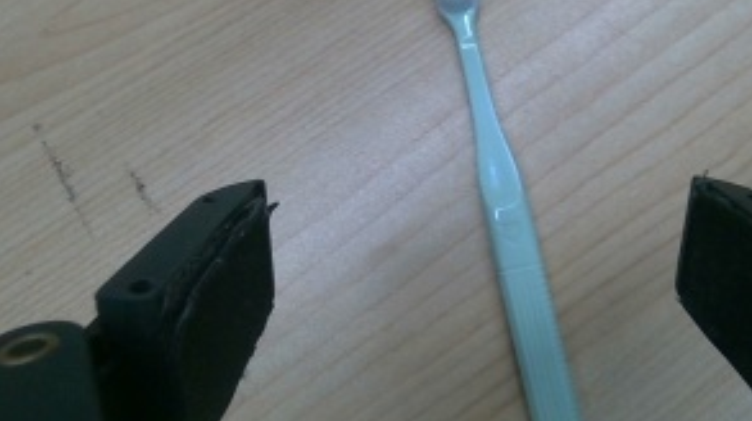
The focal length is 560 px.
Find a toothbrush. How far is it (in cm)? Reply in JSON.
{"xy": [504, 206], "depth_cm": 15.6}
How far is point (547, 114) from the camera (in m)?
0.161
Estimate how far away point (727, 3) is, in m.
0.159
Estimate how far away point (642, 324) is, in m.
0.152
